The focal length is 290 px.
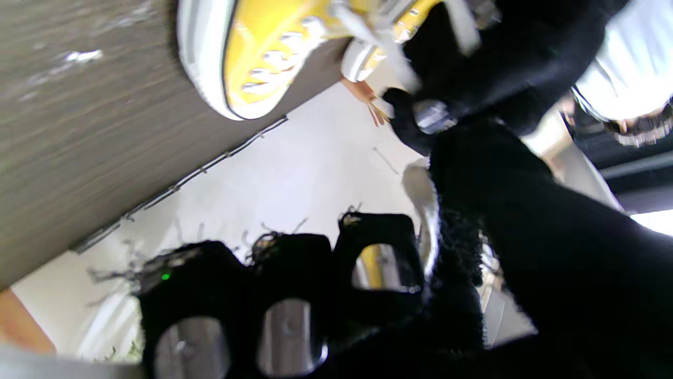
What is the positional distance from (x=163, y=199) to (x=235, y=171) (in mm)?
115

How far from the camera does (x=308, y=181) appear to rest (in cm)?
51.9

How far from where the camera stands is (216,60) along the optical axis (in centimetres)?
17.0

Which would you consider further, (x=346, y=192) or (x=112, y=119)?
(x=346, y=192)

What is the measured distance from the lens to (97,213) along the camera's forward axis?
32.8 cm

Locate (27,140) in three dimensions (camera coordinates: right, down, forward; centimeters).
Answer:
(-17.7, -3.1, 16.3)

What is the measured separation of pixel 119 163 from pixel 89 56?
0.15 meters

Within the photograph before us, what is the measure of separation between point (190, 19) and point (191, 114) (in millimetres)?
148

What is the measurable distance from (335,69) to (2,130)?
17.41 inches

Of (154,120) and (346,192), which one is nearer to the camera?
(154,120)

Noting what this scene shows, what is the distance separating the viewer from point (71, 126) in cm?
17.9

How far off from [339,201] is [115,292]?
35.1cm

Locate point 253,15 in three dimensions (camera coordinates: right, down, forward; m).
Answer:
(-0.042, -0.094, 0.150)

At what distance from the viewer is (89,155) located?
0.22 meters

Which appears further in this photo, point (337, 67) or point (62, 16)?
point (337, 67)

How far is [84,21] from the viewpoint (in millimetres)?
127

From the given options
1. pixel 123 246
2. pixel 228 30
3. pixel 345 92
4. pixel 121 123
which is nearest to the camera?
pixel 228 30

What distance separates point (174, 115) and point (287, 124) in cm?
28.6

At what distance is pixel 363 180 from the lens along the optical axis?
0.55m

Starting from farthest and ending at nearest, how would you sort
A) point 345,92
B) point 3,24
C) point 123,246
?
point 345,92, point 123,246, point 3,24

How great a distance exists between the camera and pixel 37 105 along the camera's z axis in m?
0.15

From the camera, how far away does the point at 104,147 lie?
225mm

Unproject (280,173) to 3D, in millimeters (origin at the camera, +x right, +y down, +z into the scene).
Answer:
(-94, -36, 508)
